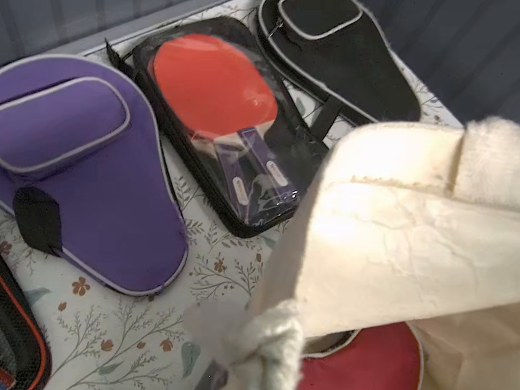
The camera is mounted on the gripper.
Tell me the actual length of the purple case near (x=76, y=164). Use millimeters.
282 mm
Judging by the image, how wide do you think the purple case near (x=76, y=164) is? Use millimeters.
182 mm
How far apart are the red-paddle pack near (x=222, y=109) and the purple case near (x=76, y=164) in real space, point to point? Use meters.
0.176 m
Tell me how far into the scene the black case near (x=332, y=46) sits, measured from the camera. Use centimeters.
51.8 cm
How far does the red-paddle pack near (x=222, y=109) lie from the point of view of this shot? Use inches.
17.0 in
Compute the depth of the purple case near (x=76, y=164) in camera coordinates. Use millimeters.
377 mm
